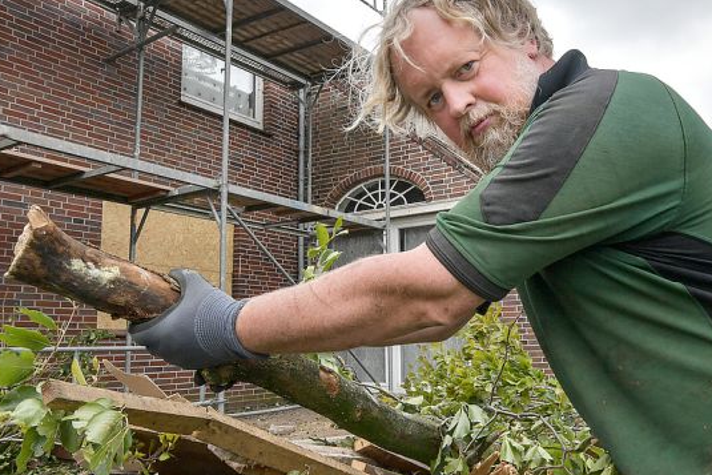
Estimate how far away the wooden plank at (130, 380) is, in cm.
217.8
